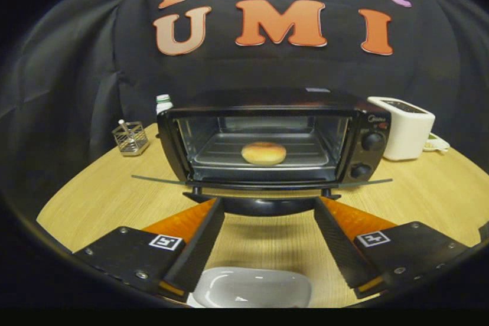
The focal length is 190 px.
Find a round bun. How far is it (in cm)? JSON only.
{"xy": [260, 153], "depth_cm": 30.9}
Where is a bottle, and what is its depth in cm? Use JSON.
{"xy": [163, 98], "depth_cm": 43.2}
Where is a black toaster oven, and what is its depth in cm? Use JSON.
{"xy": [329, 128], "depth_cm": 34.3}
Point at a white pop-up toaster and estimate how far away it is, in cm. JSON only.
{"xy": [413, 119], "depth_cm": 36.1}
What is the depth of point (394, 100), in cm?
53.2
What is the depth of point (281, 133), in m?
0.45
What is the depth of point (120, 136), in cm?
43.8
